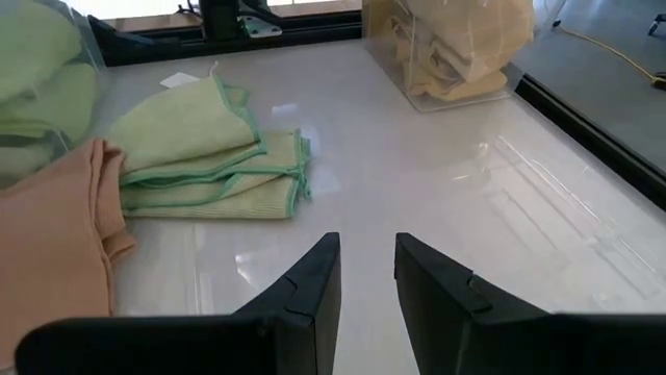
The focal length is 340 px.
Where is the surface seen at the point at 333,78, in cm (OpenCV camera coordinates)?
(-0.9, -15.1, 46.8)

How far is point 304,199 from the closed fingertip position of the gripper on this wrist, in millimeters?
212

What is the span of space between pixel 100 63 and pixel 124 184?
0.741ft

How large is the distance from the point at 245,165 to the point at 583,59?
2.96 m

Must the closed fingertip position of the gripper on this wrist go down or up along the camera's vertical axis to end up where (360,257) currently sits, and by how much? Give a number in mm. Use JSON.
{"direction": "down", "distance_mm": 38}

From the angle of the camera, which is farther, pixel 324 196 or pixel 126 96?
pixel 126 96

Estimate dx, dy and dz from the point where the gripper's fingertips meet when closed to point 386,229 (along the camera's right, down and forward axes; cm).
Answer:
(3.0, 1.8, 18.7)

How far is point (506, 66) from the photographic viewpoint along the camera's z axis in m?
0.41

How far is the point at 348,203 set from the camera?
0.32 meters

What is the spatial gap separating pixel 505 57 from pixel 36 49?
46.8 cm

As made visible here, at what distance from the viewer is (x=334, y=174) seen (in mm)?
341

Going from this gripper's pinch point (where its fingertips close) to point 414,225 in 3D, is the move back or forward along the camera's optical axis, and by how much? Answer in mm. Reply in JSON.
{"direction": "forward", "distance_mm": 192}

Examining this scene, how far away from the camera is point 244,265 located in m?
0.27

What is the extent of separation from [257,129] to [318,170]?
2.88 inches

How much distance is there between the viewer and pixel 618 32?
9.163ft

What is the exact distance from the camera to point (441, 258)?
0.279 feet

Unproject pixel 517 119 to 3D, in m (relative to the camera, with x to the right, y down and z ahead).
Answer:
(0.222, -0.086, 0.421)

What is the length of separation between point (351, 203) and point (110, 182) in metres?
0.20

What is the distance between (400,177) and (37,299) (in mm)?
296

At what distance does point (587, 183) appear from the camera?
1.137ft

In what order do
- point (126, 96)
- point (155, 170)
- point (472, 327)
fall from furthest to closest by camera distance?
point (126, 96) > point (155, 170) > point (472, 327)

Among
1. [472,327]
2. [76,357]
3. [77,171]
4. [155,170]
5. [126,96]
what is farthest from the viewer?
[126,96]

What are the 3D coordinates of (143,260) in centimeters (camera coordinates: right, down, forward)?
(-15.5, 5.7, 26.5)

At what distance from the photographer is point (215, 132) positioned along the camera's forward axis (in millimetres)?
322

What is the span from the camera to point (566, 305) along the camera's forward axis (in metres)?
0.26

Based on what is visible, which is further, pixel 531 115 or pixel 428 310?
pixel 531 115

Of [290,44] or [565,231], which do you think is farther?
[290,44]
